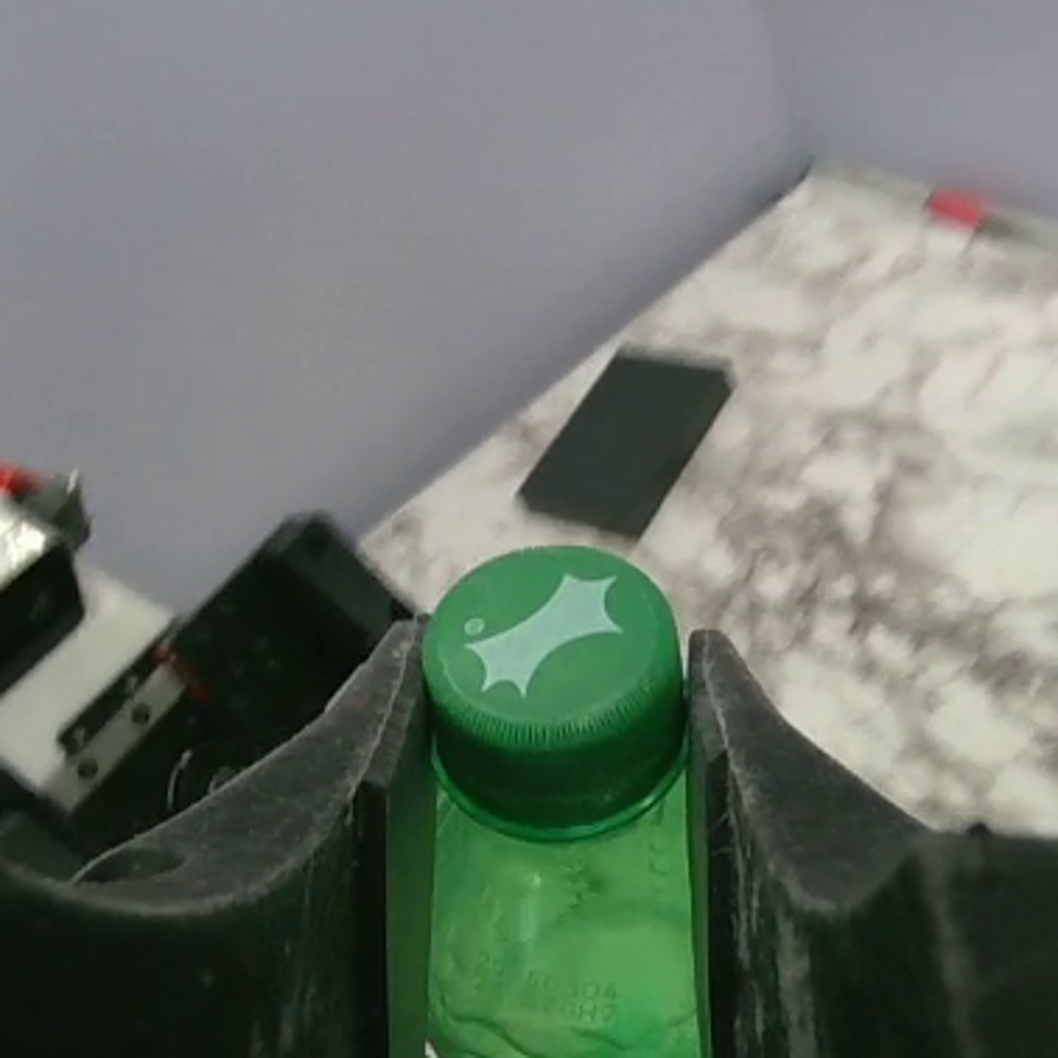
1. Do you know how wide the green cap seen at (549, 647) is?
3 centimetres.
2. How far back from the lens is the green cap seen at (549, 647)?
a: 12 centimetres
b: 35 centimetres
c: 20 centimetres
a: 12 centimetres
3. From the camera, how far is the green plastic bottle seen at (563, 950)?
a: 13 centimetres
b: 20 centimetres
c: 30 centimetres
a: 13 centimetres
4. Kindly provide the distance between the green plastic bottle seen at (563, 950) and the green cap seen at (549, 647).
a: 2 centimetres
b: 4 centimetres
b: 4 centimetres
